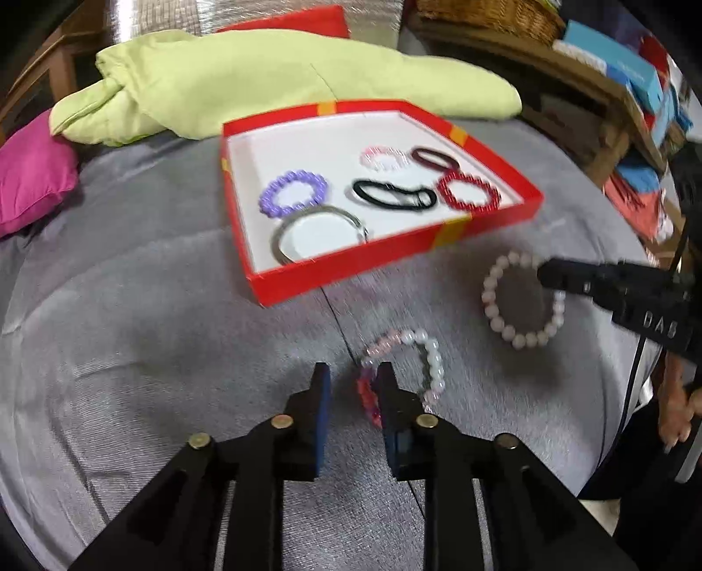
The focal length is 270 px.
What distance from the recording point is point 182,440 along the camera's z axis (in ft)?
0.358

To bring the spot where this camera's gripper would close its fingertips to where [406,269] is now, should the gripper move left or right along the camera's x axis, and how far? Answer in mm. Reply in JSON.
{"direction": "right", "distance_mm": 37}

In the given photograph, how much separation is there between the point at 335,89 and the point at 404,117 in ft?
0.369

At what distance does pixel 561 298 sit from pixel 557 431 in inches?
4.07

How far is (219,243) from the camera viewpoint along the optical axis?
7.39 inches

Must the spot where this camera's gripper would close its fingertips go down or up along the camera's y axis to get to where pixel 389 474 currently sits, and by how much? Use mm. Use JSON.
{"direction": "down", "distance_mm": 51}

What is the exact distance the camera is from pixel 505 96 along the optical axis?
352 mm

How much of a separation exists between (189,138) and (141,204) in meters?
0.145

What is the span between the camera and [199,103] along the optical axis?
24.6 centimetres

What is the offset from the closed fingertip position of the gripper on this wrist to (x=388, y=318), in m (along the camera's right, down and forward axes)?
(0.023, -0.025, 0.027)

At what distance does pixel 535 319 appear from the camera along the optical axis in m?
0.160

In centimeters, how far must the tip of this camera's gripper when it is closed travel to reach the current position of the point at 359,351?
1.8

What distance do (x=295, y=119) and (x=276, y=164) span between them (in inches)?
4.58

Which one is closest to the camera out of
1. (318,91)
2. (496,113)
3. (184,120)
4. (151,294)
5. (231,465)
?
(231,465)

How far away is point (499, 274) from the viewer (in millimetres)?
177

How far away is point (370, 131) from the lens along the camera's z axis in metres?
0.290

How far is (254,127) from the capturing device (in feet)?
0.917

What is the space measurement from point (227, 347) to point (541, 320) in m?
0.211

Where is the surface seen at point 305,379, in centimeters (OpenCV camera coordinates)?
(-2.4, 4.1, 13.6)

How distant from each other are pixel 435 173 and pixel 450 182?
0.022m

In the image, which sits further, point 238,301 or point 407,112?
point 407,112

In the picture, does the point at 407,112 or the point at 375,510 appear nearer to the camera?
the point at 375,510

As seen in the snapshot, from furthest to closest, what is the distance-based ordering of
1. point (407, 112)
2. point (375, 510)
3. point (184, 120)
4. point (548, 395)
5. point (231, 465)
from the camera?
point (407, 112)
point (184, 120)
point (548, 395)
point (375, 510)
point (231, 465)

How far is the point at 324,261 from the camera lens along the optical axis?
148mm

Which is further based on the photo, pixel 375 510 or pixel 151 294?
pixel 151 294

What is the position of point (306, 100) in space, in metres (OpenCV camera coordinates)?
(-0.063, -0.288, 0.305)

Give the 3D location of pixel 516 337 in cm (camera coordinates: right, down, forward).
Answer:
(10.9, 2.3, 15.1)
